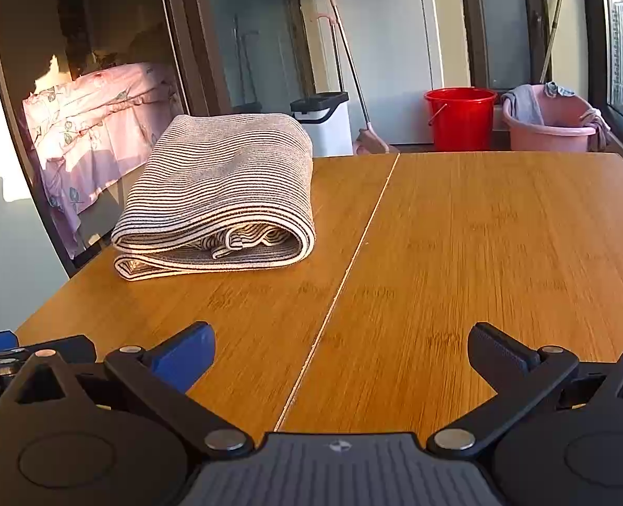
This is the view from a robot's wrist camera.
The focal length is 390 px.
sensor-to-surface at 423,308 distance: 0.21 meters
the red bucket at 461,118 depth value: 1.52 meters
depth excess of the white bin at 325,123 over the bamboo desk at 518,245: 1.29 meters
